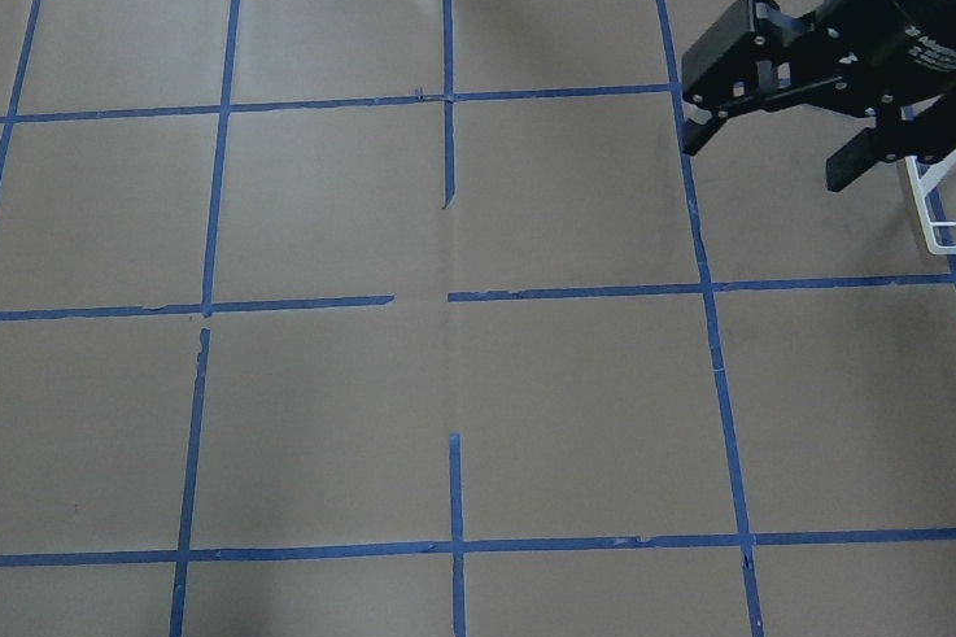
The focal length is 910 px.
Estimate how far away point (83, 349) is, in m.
0.882
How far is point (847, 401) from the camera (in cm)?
82.3
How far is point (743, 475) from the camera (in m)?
0.798
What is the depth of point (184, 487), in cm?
82.2
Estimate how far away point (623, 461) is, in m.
0.806
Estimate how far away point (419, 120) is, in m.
0.976
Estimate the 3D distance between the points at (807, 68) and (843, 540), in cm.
48.6
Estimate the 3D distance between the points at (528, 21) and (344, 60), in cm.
21.3
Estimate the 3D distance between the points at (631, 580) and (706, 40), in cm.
48.6
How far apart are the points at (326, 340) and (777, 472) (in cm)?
42.8
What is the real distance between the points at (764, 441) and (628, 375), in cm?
13.2
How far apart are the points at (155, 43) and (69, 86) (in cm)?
10.7
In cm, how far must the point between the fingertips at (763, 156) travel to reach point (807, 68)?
9.3
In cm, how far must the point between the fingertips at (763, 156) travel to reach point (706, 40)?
11.0
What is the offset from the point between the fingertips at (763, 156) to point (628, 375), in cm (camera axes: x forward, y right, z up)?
31.5, -1.0, -14.9
